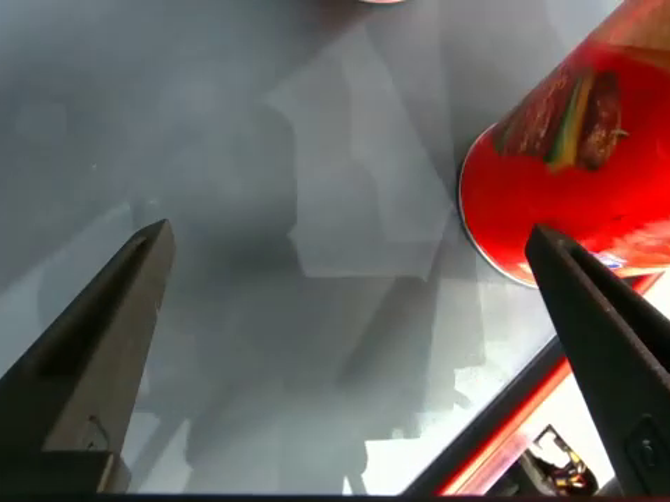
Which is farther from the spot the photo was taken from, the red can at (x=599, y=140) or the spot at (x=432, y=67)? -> Looks like the spot at (x=432, y=67).
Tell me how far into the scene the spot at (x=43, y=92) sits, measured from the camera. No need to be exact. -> Roughly 17 cm from the viewpoint.
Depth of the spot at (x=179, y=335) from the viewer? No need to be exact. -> Approximately 16 cm.
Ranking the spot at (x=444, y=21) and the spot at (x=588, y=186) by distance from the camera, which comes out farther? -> The spot at (x=444, y=21) is further.
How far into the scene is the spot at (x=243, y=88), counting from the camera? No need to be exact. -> The spot at (x=243, y=88) sits about 18 cm away.
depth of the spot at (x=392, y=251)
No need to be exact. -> Roughly 17 cm.
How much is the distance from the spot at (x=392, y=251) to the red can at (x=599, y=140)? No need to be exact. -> I'd say 8 cm.
